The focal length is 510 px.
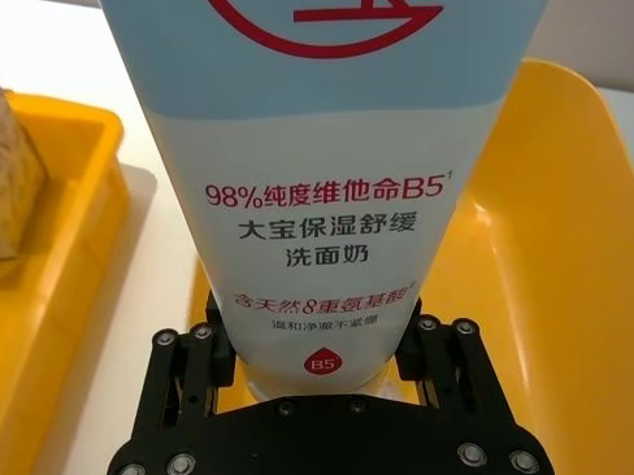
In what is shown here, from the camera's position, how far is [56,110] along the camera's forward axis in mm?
292

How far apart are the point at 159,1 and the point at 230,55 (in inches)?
0.42

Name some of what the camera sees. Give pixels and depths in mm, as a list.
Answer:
- tube (329,162): 81 mm

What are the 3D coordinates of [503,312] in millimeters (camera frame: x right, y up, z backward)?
(118, -47, -332)

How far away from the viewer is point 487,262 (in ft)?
1.139

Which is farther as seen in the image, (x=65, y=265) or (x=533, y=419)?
(x=533, y=419)

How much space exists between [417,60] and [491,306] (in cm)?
29.1

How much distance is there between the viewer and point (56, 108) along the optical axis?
0.959 feet

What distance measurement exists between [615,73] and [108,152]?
1.406 feet

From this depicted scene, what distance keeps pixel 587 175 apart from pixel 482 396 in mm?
192

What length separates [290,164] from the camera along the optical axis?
0.080 metres

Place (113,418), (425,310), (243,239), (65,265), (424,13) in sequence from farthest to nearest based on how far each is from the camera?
(425,310), (113,418), (65,265), (243,239), (424,13)

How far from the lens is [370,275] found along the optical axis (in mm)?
109

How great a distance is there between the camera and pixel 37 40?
1.327ft

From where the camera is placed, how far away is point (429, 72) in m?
0.069

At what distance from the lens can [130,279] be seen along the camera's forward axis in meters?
0.323

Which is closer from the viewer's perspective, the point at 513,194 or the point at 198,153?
the point at 198,153

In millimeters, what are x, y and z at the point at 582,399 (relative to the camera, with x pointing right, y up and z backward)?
(137, -83, -273)
